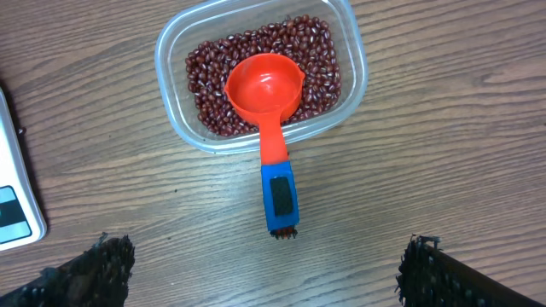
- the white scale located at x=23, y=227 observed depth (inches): 11.0
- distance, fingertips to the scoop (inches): 7.3
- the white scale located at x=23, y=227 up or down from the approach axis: down
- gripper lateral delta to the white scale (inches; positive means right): -9.9
